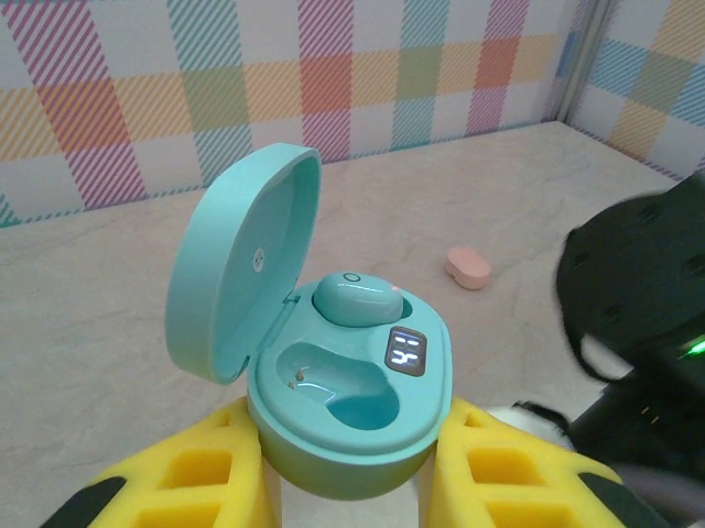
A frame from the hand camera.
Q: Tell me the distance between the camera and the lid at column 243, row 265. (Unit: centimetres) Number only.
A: 8.5
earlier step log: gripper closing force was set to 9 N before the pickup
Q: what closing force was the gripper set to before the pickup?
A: it was set to 9 N.
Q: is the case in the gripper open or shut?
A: it's open
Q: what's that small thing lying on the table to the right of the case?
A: it's a small pink piece that looks like an earbud.
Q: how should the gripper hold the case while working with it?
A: hold it upright with a gentle grip so the earbud doesn't fall out.
